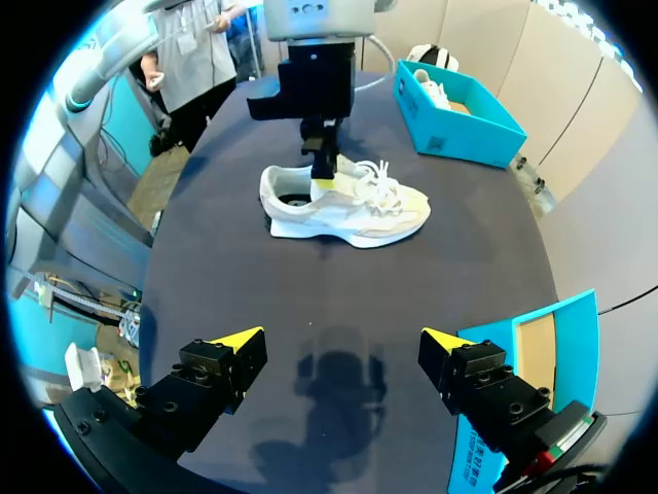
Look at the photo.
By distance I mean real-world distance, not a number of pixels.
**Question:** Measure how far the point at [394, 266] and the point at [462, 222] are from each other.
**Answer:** about 184mm

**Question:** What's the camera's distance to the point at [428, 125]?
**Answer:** about 394mm

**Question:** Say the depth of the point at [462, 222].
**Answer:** about 397mm

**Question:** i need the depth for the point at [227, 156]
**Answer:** about 467mm

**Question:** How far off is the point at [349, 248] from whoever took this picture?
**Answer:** about 372mm

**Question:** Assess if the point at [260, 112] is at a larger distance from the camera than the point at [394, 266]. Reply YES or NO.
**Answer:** NO

